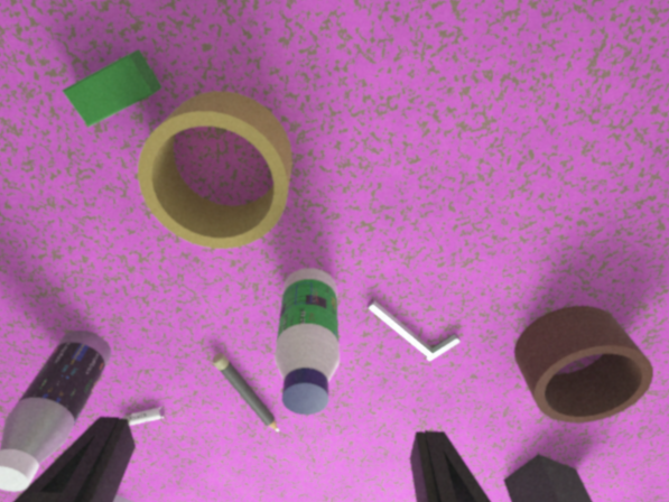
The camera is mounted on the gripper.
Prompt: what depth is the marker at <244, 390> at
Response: 43.6 cm

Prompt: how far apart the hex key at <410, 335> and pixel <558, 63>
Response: 23.6 cm

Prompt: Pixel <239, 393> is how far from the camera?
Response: 43.8 cm

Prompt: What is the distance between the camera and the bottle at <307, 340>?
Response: 30.5 cm

